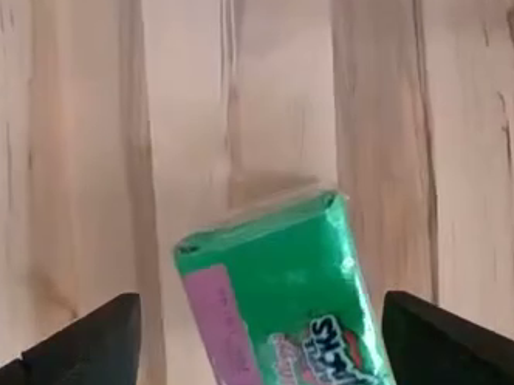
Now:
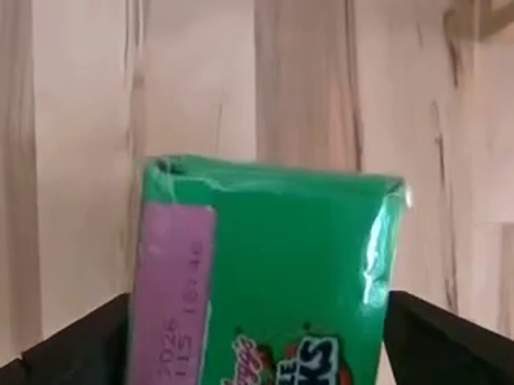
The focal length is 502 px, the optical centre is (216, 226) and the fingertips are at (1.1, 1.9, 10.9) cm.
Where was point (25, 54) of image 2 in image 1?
[140, 78]
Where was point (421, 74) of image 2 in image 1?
[488, 69]
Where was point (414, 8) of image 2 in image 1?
[479, 8]
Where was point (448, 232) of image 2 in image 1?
out of view
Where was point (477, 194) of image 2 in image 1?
out of view
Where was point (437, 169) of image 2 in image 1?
[504, 153]
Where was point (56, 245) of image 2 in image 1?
[170, 231]
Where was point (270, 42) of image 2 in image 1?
[346, 50]
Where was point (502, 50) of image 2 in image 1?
out of view
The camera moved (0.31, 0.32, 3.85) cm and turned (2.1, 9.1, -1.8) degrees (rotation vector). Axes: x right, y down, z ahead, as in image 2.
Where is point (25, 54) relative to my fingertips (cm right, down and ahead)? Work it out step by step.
In image 1: (140, 78)
Lens distortion: small
Without the rotation = (140, 78) rotated by (-2.1, -9.1, 1.8) degrees = (62, 89)
Disparity in x = 62 - 25 = 37 px
Pixels from centre = 62 - 216 = -154 px
Depth = (focal length · move right - pixels from centre · move ahead) / disparity = (502 · 0.31 - (-154) · 3.85) / 37 = (155.62 - (-592.9)) / 37 = 748.52 / 37 = 20.2 cm
Right of the camera = (x - centre x) · depth / focal length = (25 - 216) · 20.2 / 502 = -7.7 cm
Down from the camera = (y - centre y) · depth / focal length = (54 - 226) · 20.2 / 502 = -6.9 cm
Offset = (right, down, depth) - fingertips = (-7.7, -6.9, 20.2) - (1.1, 1.9, 10.9) = (-8.8, -8.8, 9.3) cm
Is that point where the fingertips would close? no
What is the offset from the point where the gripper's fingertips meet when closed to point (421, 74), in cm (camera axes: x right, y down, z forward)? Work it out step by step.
In image 1: (488, 69)
Lens distortion: small
Without the rotation = (488, 69) rotated by (-2.1, -9.1, 1.8) degrees = (394, 106)
Disparity in y = 106 - 74 = 32 px
Pixels from centre = 106 - 226 = -120 px
Depth = (focal length · move down - pixels from centre · move ahead) / disparity = (502 · 0.32 - (-120) · 3.85) / 32 = (160.64 - (-462)) / 32 = 622.64 / 32 = 19.5 cm
Right of the camera = (x - centre x) · depth / focal length = (421 - 216) · 19.5 / 502 = 8.0 cm
Down from the camera = (y - centre y) · depth / focal length = (74 - 226) · 19.5 / 502 = -5.9 cm
Offset = (right, down, depth) - fingertips = (8.0, -5.9, 19.5) - (1.1, 1.9, 10.9) = (6.9, -7.8, 8.6) cm
Is that point where the fingertips would close? no
